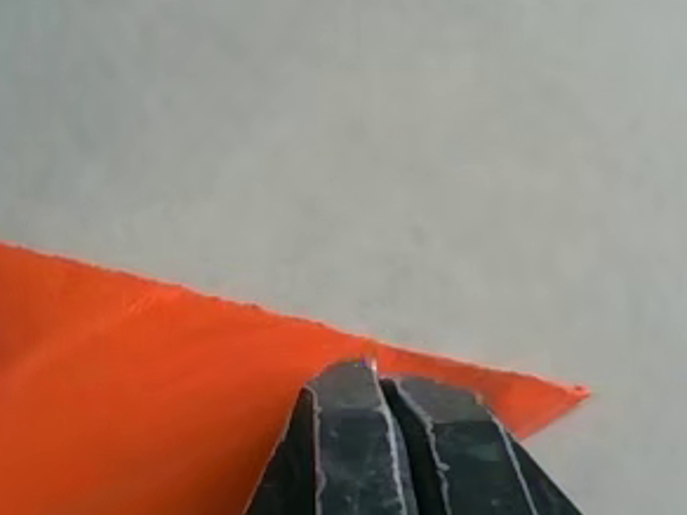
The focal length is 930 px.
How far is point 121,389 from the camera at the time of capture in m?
0.105

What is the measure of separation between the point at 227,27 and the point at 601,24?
59 mm

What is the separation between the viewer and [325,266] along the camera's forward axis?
0.122 meters

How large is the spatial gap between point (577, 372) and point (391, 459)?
44 mm

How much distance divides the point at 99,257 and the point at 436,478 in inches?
2.74

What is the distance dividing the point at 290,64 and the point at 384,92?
0.016 meters

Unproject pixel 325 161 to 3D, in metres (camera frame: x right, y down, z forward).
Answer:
(-0.003, -0.014, 0.132)

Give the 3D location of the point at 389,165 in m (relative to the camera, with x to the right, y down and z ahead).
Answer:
(0.006, -0.013, 0.131)

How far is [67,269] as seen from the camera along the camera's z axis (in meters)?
0.120

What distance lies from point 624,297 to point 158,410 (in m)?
0.059

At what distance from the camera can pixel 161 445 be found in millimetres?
101

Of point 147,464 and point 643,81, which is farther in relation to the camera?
point 643,81

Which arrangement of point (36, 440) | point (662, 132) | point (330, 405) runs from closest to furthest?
1. point (330, 405)
2. point (36, 440)
3. point (662, 132)

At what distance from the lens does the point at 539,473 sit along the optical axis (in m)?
0.073

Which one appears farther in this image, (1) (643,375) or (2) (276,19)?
(2) (276,19)

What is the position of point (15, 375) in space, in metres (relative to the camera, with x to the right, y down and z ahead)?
(-0.039, 0.014, 0.107)

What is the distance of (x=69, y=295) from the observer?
114 millimetres

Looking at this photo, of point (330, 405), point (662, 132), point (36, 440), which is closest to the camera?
point (330, 405)

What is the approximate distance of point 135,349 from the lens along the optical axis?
0.108 m

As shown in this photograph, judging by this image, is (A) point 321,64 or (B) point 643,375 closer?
(B) point 643,375

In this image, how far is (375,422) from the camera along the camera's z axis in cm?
7.7

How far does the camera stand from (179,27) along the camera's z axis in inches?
5.94
